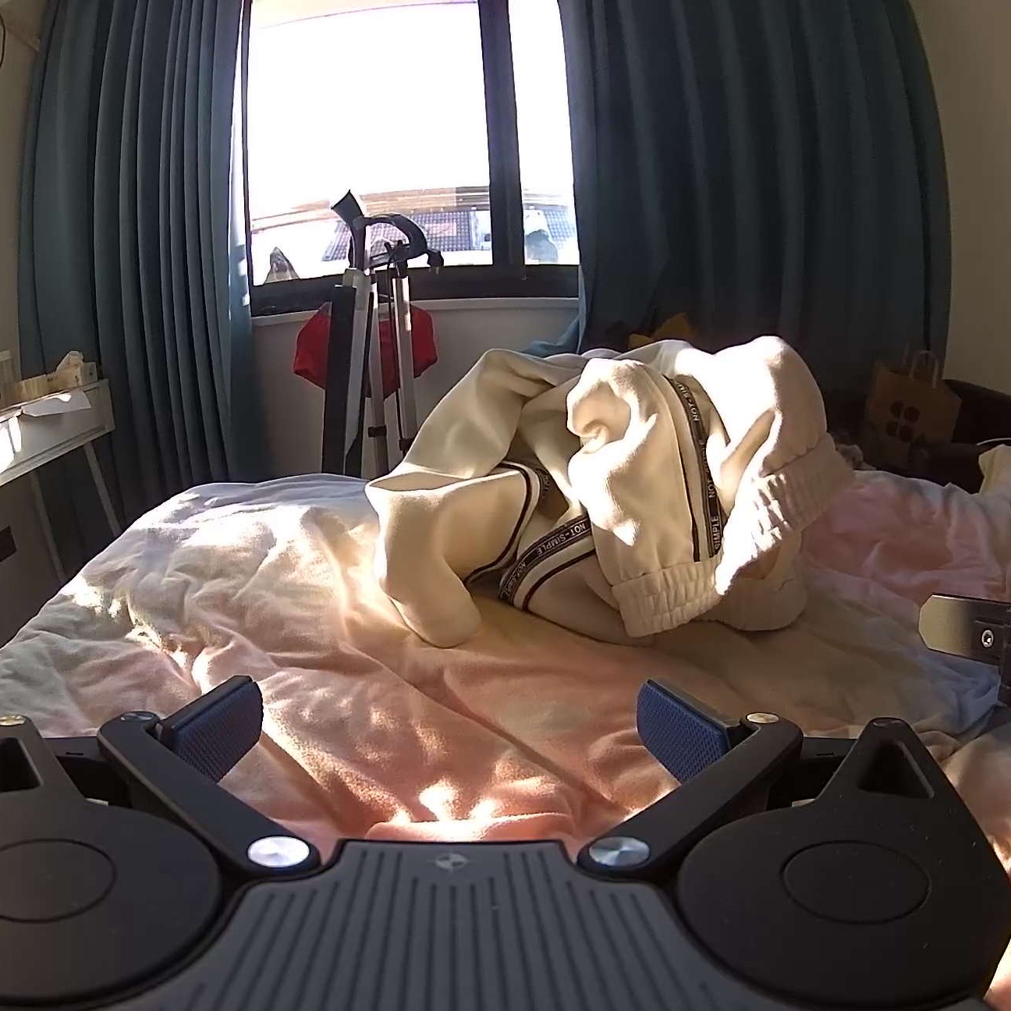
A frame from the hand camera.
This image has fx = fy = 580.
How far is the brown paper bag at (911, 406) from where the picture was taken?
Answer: About 126.1 centimetres
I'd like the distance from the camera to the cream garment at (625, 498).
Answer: About 36.4 centimetres
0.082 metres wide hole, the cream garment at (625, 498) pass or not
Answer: No
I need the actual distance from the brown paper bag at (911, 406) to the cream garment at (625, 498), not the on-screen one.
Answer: About 155.8 centimetres
